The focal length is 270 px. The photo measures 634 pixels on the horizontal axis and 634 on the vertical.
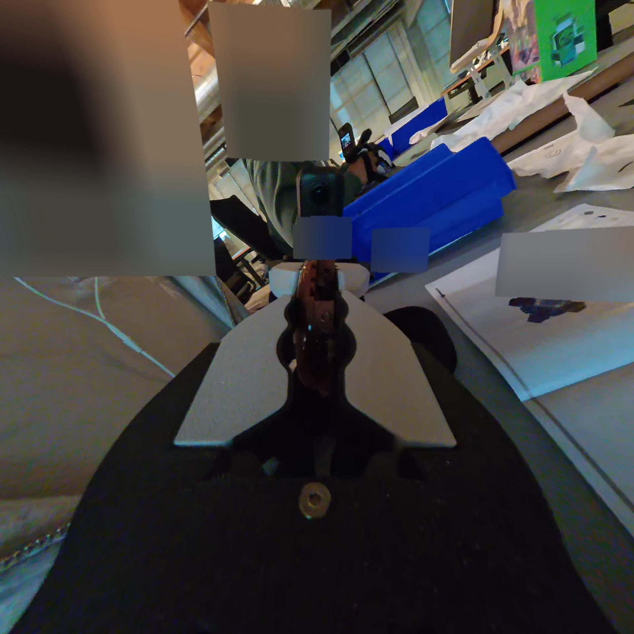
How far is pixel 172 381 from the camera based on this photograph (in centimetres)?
7.8

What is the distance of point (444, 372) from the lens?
0.08 metres

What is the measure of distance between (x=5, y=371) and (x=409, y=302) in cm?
35.1

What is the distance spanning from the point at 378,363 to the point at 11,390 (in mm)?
206

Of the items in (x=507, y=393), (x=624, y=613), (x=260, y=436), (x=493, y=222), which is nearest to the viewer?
(x=260, y=436)

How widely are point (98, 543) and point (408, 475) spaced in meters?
0.06

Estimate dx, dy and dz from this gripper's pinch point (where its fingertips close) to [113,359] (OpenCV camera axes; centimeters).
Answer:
(-15.1, 4.2, 5.6)

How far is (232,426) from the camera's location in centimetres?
6.6

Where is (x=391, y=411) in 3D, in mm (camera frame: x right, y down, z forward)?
(20, 25, 70)

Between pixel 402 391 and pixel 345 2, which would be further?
pixel 345 2

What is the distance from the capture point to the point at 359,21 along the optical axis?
4.93 metres

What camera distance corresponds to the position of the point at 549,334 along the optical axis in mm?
190

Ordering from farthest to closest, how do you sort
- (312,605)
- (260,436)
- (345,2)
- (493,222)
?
(345,2) → (493,222) → (260,436) → (312,605)

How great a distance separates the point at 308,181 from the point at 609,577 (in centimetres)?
29.3

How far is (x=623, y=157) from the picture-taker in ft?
0.95

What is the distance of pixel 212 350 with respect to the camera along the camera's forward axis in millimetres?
90

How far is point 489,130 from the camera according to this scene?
1.829 ft

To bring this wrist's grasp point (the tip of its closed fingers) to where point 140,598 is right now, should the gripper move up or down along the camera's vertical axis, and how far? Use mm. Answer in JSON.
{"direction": "down", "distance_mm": 51}

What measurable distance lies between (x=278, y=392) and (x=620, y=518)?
0.522 ft

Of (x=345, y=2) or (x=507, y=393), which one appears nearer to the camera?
(x=507, y=393)

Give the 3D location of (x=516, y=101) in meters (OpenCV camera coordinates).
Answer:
(0.452, -0.488, 0.602)

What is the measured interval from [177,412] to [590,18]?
3.138ft

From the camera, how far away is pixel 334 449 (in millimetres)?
223

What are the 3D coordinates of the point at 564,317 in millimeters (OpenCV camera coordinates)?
(180, 0, 194)

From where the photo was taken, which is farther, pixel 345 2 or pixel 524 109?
pixel 345 2

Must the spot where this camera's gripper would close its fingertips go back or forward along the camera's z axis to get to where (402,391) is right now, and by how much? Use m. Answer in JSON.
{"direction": "back", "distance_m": 0.067}

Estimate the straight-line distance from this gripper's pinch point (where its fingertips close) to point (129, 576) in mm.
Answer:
117
